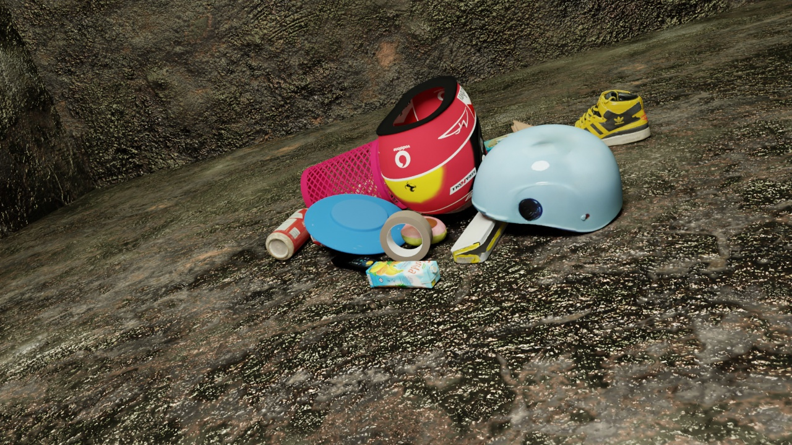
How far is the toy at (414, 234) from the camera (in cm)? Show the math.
Edges: (401, 234), (446, 228)
True span parallel to the image plane ≈ 9.0 cm
Apparent span = √((446 − 401)² + (234 − 228)²) = 45 px
Focal length ≈ 570 px
Depth = focal length × true span ÷ apparent span = 570 × 9.0 ÷ 45 = 114.0 cm
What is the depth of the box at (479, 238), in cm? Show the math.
Edges: (493, 219), (461, 263)
True span parallel to the image plane ≈ 10.0 cm
Apparent span = √((493 − 461)² + (263 − 219)²) = 54 px
Depth = focal length × true span ÷ apparent span = 570 × 10.0 ÷ 54 = 105.6 cm
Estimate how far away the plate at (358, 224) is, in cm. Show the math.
Edges: (304, 224), (401, 209)
True span parallel to the image plane ≈ 20.2 cm
Apparent span = √((401 − 304)² + (224 − 209)²) = 98 px
Depth = focal length × true span ÷ apparent span = 570 × 20.2 ÷ 98 = 117.5 cm
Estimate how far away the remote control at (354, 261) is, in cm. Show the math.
Edges: (331, 259), (373, 263)
True span parallel to the image plane ≈ 8.1 cm
Apparent span = √((373 − 331)² + (263 − 259)²) = 42 px
Depth = focal length × true span ÷ apparent span = 570 × 8.1 ÷ 42 = 109.9 cm
